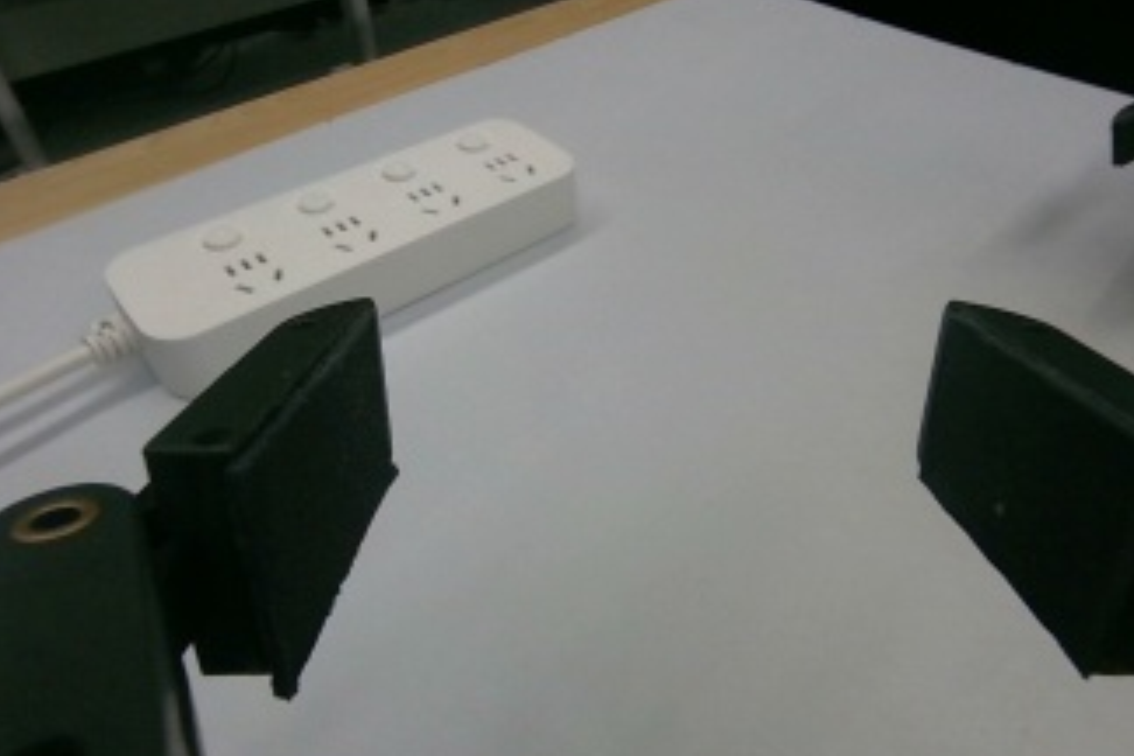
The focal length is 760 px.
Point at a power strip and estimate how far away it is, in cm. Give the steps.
Location: (376, 232)
Endpoints: (139, 331), (565, 152)
Size in the image = √((565 − 139)² + (331 − 152)²) = 462 px
True size ≈ 20.0 cm
Depth = focal length × true size ÷ size in the image = 760 × 20.0 ÷ 462 = 32.9 cm
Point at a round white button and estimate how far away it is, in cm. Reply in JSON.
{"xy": [222, 236], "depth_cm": 31.0}
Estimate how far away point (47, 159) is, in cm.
164.3
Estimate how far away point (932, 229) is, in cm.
39.0
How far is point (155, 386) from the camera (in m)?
0.296
